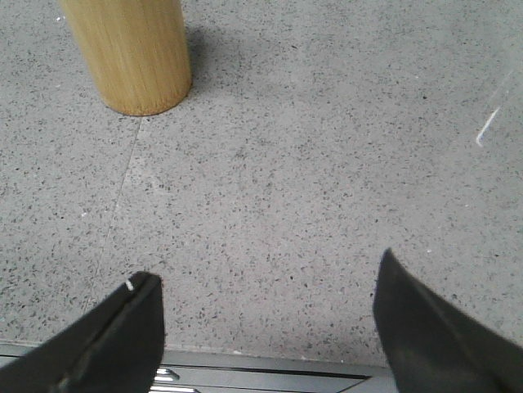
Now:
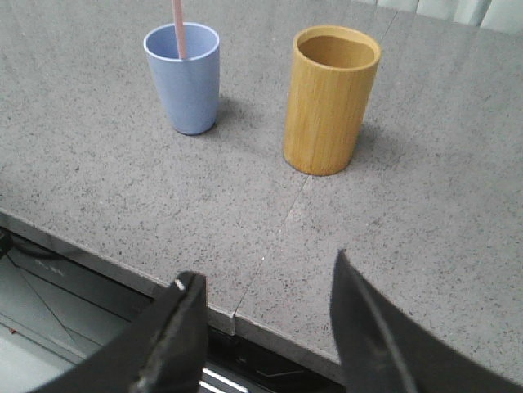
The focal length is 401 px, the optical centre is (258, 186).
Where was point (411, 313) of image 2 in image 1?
[301, 256]
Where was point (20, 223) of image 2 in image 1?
out of view
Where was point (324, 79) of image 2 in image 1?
out of view
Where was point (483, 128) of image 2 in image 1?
[338, 0]
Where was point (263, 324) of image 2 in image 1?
hidden
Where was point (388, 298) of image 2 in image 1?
[270, 247]
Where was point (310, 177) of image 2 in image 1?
[144, 119]
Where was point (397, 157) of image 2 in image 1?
[248, 62]
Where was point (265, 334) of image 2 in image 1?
hidden
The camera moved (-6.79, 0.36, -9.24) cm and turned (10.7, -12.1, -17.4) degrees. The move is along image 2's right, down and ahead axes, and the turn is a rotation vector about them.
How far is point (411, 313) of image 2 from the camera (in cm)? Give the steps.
In image 1: (301, 256)
Lens distortion: small
Corrected for the turn = (301, 256) rotated by (-10.7, 12.1, 17.4) degrees = (356, 365)
Disparity in x = 356 − 411 = -55 px
Pixels from centre = 356 − 258 = 98 px
Depth = (focal length × move right − pixels from centre × move ahead) / disparity = (401 × (-6.79) − 98 × (-9.24)) / (-55) = (-2722.79 − (-905.52)) / (-55) = -1817.27 / (-55) = 33.0 cm
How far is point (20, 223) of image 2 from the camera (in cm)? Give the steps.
In image 1: out of view, so can't triangulate
Depth by eye ≈ 40.1 cm
